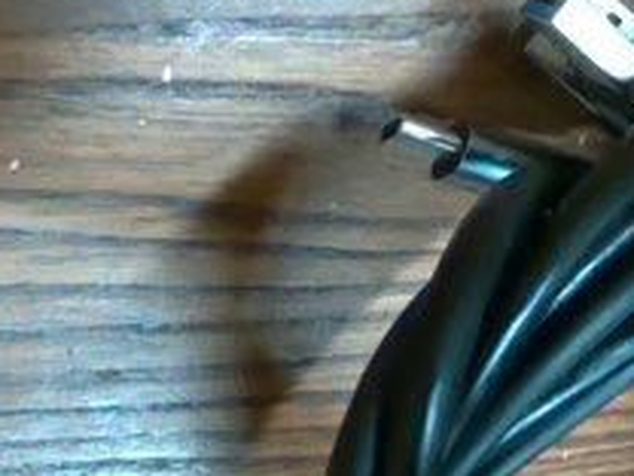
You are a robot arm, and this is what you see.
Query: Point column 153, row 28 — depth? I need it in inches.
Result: approximately 4.4 inches
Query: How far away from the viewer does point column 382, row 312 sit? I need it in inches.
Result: approximately 5.2 inches
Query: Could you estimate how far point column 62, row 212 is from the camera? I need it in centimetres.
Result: approximately 11.6 centimetres
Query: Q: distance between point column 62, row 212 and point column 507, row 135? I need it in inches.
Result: approximately 2.2 inches
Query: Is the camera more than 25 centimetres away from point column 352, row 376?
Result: no
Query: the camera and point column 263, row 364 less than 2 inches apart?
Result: no
